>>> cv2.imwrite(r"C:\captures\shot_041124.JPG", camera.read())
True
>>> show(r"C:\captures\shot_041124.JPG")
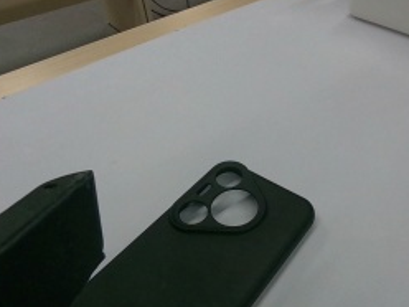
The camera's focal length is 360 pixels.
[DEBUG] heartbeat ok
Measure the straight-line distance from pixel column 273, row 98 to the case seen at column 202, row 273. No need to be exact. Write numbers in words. Eighteen centimetres
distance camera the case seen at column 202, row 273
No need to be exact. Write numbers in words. Nineteen centimetres
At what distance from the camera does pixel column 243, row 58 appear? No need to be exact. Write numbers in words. Thirty-seven centimetres
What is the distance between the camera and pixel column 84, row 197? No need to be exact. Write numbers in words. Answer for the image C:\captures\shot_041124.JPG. Nine centimetres
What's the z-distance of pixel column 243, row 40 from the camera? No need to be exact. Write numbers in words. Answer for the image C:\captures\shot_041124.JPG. Forty centimetres
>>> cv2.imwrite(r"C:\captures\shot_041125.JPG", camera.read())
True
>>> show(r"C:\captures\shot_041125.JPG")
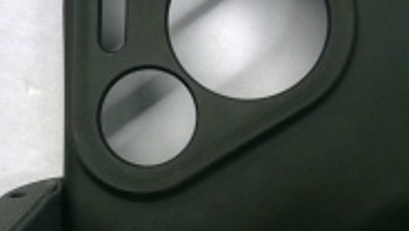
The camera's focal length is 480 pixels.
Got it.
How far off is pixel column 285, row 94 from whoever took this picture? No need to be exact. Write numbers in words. Nine centimetres
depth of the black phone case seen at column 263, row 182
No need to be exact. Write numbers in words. Eight centimetres
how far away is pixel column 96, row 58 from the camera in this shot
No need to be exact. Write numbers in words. Nine centimetres
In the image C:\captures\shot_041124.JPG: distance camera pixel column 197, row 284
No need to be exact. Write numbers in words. Nineteen centimetres
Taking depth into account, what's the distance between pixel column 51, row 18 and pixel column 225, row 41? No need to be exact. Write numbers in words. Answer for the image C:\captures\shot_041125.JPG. Four centimetres
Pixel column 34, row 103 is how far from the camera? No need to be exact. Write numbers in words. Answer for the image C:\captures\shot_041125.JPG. Eleven centimetres
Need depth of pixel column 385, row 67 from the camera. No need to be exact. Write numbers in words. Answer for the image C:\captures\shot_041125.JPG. Nine centimetres
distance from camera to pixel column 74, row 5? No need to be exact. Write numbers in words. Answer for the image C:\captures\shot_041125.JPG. Nine centimetres
